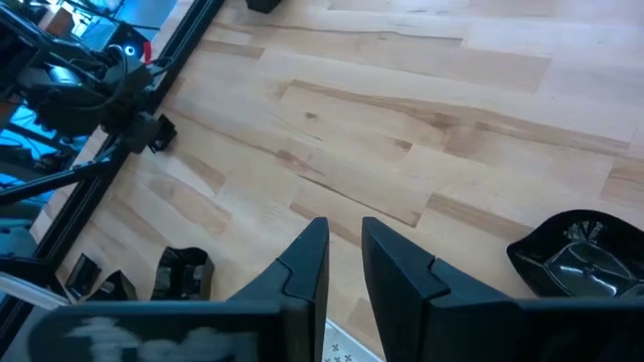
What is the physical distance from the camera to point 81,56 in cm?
46.4

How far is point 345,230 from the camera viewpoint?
0.372 meters

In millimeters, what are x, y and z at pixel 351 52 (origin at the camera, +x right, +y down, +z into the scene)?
(43, -179, 466)

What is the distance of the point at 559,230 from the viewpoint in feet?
0.857

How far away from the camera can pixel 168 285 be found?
0.427 meters

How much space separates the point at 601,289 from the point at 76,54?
25.54 inches

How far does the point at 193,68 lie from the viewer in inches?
25.63

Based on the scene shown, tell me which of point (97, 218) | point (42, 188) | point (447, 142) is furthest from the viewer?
point (97, 218)

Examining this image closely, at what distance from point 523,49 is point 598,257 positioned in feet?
0.733

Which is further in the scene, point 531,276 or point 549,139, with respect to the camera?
point 549,139

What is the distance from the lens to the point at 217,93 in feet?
1.910

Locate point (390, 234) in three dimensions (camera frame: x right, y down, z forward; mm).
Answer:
(19, 16, 91)

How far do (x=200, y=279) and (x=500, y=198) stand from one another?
35.3 centimetres

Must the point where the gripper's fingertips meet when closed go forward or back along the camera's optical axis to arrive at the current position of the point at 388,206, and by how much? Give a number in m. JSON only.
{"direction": "forward", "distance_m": 0.249}

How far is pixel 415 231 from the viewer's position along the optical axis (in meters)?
0.335

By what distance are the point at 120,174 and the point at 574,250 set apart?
70.7 cm

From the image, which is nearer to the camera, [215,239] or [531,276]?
[531,276]

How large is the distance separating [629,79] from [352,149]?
27.1 centimetres

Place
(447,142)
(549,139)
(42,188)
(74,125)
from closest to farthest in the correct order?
1. (549,139)
2. (447,142)
3. (74,125)
4. (42,188)

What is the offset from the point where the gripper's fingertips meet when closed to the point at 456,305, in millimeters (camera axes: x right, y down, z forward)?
(12, 3, -55)

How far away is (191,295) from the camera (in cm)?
41.1

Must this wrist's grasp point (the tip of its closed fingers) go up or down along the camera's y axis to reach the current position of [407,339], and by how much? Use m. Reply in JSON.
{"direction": "down", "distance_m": 0.017}

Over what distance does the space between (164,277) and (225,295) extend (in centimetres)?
8.9

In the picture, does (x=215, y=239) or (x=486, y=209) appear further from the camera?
(x=215, y=239)

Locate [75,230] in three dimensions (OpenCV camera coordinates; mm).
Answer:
(-471, 100, 623)

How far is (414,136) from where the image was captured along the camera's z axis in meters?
0.375

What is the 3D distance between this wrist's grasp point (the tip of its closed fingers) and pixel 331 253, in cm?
26.8
